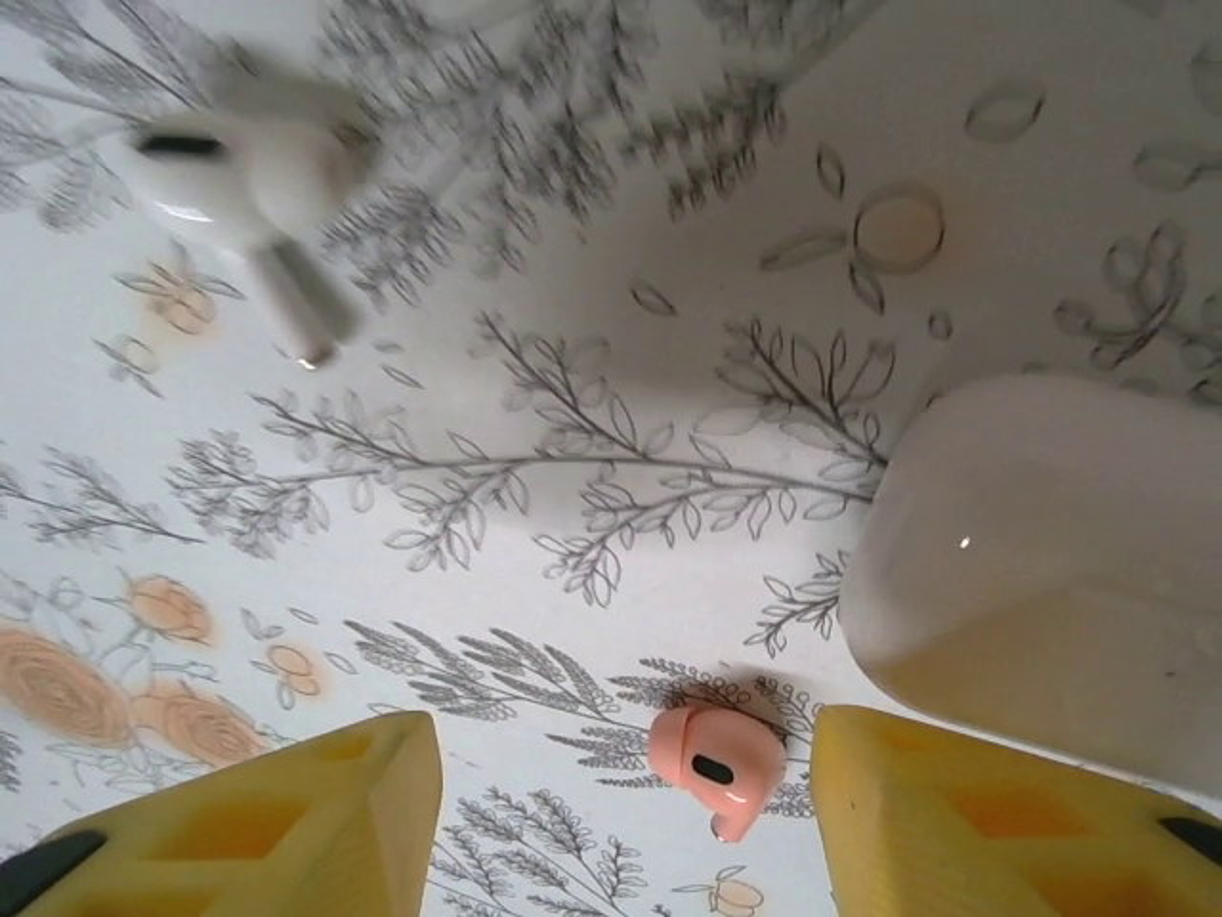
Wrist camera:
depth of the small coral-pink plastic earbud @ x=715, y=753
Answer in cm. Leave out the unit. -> 11.1
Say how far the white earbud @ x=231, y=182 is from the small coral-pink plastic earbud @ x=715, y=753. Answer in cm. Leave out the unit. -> 9.8
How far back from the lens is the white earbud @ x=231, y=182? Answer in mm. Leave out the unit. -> 81
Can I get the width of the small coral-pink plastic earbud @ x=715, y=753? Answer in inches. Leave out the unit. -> 0.8
